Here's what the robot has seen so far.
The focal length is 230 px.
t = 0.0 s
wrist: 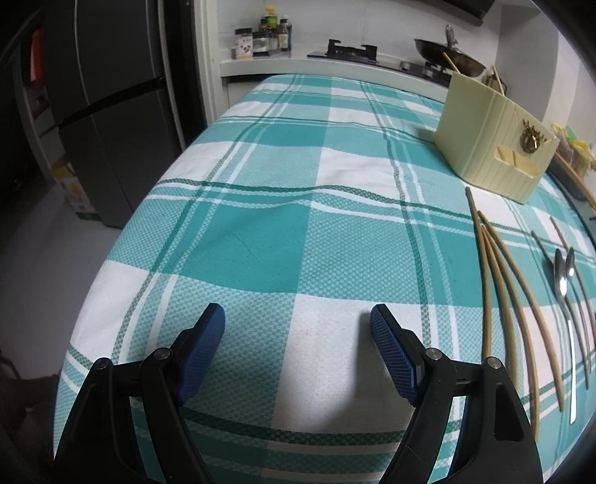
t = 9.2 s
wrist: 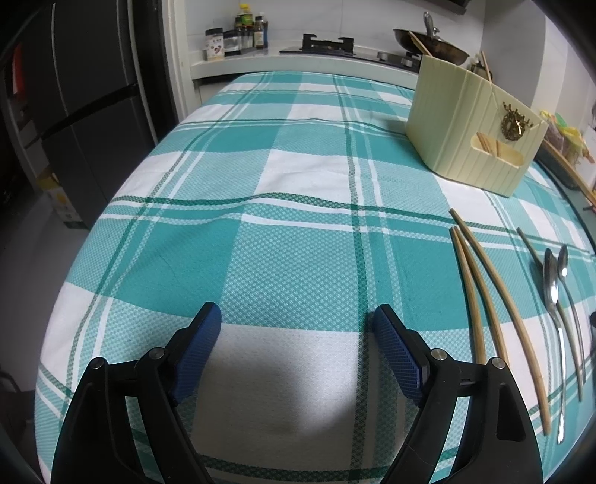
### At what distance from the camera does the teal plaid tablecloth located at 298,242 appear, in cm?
about 14.8cm

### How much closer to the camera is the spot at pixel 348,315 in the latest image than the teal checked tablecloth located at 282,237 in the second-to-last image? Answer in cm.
3.5cm

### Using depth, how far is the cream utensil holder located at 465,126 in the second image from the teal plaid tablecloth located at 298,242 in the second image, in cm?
about 20.0cm

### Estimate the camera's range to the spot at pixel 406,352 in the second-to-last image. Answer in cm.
about 7.4cm

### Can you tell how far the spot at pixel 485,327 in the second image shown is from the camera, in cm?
about 10.8cm

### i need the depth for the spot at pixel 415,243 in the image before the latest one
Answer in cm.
about 15.4cm

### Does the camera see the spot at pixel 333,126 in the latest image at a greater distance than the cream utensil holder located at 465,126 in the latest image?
yes

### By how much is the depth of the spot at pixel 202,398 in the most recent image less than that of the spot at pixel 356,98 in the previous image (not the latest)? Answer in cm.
30.1cm

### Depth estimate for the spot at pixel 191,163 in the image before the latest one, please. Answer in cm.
about 21.4cm

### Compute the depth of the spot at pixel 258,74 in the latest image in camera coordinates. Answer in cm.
about 47.1cm

